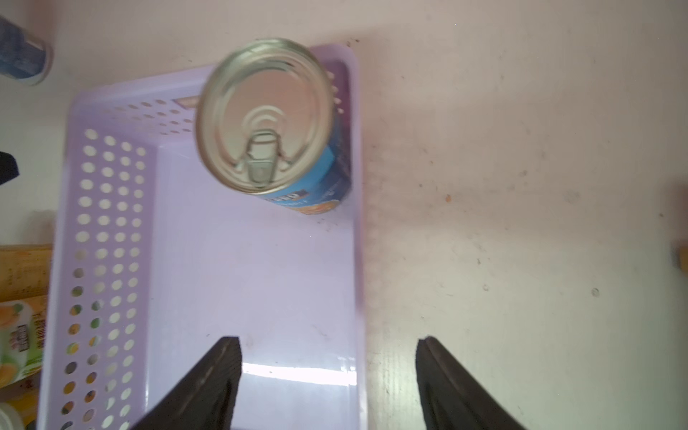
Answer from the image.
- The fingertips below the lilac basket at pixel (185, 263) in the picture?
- yes
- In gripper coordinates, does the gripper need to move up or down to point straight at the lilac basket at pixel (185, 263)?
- down
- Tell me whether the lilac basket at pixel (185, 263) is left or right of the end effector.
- left
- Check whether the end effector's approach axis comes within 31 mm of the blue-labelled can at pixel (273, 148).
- no
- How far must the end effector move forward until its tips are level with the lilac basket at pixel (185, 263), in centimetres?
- 15.5 cm
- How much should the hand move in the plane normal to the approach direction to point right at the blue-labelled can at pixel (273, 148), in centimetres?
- left: 3.5 cm / up: 5.7 cm
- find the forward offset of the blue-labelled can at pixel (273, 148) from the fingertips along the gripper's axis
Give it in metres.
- 0.078 m
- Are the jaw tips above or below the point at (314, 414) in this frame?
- above
